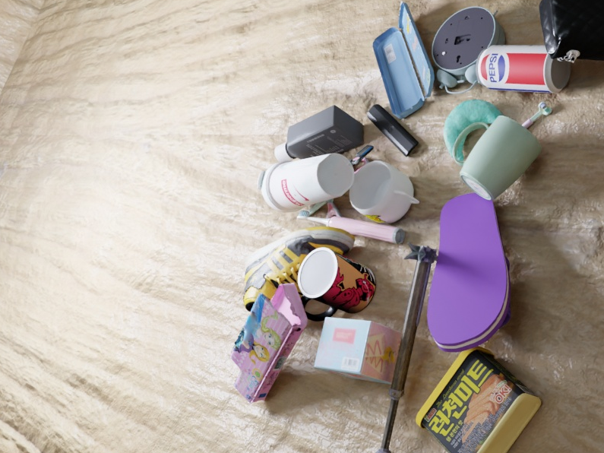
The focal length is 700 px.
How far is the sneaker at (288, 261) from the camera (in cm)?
118.6
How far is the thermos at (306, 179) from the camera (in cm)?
121.0
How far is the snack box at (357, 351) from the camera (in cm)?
103.7
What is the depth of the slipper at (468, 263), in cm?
98.1
